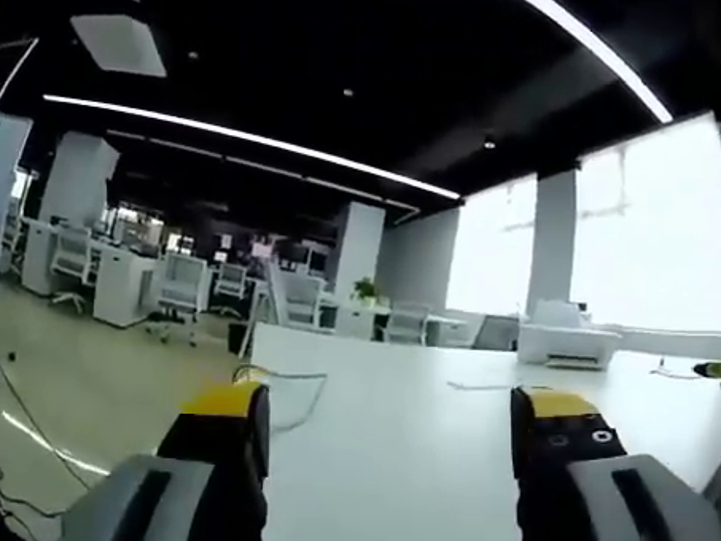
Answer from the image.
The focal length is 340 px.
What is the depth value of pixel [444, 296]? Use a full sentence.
Seen from the camera, pixel [444, 296] lies at a depth of 200.3 inches.
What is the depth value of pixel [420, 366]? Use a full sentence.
Seen from the camera, pixel [420, 366] lies at a depth of 36.8 inches.
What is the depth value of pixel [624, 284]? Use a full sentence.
Seen from the camera, pixel [624, 284] lies at a depth of 90.5 inches.
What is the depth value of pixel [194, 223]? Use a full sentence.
Seen from the camera, pixel [194, 223] lies at a depth of 153.4 inches.
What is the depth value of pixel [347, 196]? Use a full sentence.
Seen from the camera, pixel [347, 196] lies at a depth of 242.4 inches.
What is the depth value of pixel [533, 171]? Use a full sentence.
Seen from the camera, pixel [533, 171] lies at a depth of 142.8 inches.
